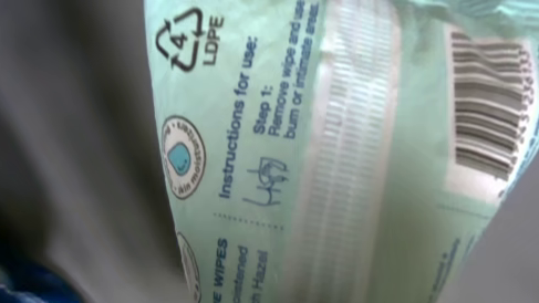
Prompt: If the gripper were lined up over the green packet at (359,114) but meant to reach the white barcode label at (491,62), which way should it shift in the image, right or left?
Response: right

Prompt: After turning this image a quarter turn clockwise, is the white barcode label at (491,62) below or above the green packet at (359,114)?
Response: below

